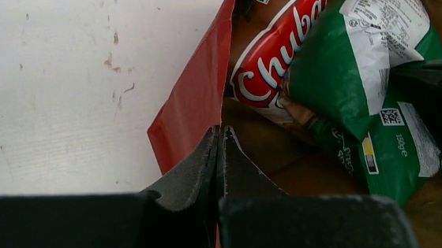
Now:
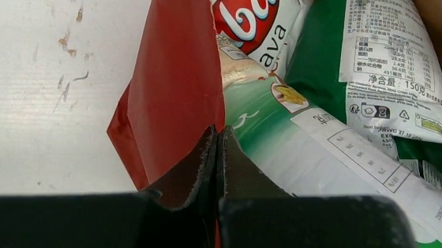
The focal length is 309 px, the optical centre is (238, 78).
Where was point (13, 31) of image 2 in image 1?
[67, 62]
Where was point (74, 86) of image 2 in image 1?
[125, 97]
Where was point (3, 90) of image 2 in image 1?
[70, 111]
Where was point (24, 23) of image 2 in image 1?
[73, 54]
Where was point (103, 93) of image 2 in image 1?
[150, 97]
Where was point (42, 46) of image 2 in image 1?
[92, 69]
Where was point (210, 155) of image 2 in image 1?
on the gripper
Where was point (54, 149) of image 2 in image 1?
[122, 152]
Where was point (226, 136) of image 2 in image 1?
on the gripper
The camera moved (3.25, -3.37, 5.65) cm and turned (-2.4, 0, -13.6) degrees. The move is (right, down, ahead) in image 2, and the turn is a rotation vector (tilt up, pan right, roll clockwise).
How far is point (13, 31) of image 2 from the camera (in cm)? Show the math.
Same point in image 1: (67, 62)
Lens distortion: small
With the camera's turn undone = (67, 62) rotated by (2.4, 0, 13.6) degrees = (76, 9)
Parallax in x = 76 - 13 = 63 px
Pixels from centre = 76 - 238 = -162 px
Depth = (focal length * move right - pixels from centre * move ahead) / parallax = (309 * 3.25 - (-162) * 5.65) / 63 = (1004.25 - (-915.3)) / 63 = 1919.55 / 63 = 30.5 cm
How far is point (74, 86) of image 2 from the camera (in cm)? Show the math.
Same point in image 1: (125, 97)
Lens distortion: small
With the camera's turn undone = (125, 97) rotated by (2.4, 0, 13.6) degrees = (125, 57)
Parallax in x = 125 - 74 = 51 px
Pixels from centre = 125 - 238 = -113 px
Depth = (focal length * move right - pixels from centre * move ahead) / parallax = (309 * 3.25 - (-113) * 5.65) / 51 = (1004.25 - (-638.45)) / 51 = 1642.7 / 51 = 32.2 cm
